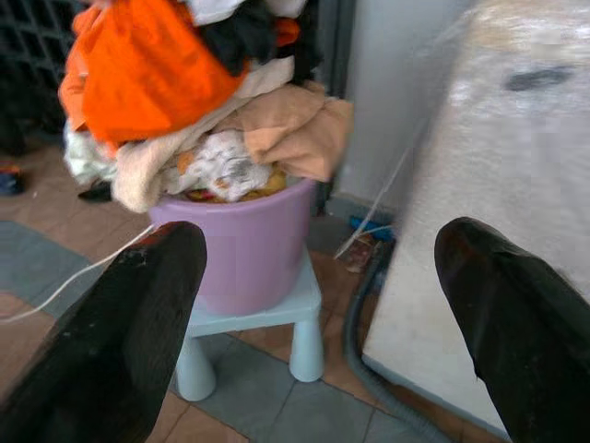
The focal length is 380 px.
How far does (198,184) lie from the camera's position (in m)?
0.462

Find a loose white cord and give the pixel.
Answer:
(67, 281)

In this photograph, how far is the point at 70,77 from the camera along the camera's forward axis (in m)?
0.438

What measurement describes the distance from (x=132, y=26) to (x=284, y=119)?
183 millimetres

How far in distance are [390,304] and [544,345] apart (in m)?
0.642

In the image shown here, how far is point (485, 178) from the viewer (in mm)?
430

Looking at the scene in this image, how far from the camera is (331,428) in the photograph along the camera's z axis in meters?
0.802

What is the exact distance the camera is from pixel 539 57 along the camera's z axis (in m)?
0.352

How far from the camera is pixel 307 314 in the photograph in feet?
2.360

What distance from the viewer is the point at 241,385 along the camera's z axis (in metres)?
0.852

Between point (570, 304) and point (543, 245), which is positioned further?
point (543, 245)

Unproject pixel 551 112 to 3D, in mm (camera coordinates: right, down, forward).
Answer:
(250, -107, 366)

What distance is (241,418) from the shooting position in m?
0.811

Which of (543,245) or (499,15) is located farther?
(543,245)

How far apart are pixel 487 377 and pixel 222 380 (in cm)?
87.4

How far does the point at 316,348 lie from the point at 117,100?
62.7 centimetres

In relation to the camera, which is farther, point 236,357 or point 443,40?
point 236,357

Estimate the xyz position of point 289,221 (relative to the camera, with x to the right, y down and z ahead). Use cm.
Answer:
(-1.1, 0.0, 53.2)
